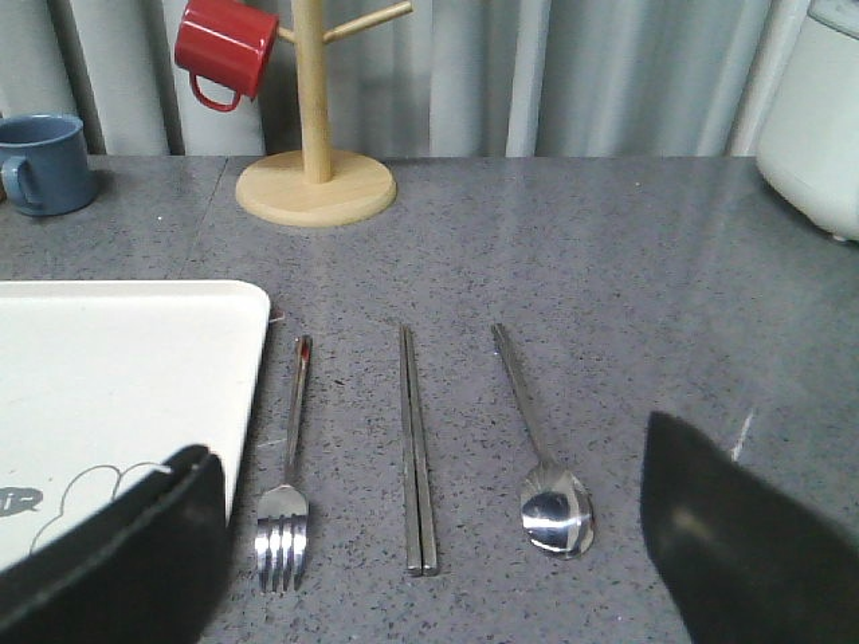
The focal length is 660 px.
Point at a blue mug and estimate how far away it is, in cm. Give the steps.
Location: (48, 180)
Edge pixels: (42, 115), (51, 214)
Size in the image = √((51 - 42)² + (214 - 115)²) = 99 px
Real size ≈ 8.9 cm
Distance from the camera = focal length × real size / size in the image = 660 × 8.9 / 99 = 59.3 cm
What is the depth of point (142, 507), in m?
0.089
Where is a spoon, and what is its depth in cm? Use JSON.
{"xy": [556, 502], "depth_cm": 34.1}
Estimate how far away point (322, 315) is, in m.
0.472
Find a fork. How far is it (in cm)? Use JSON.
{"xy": [282, 510], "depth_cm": 32.5}
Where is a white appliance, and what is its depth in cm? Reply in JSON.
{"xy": [810, 134], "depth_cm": 57.5}
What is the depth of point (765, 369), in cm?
44.2
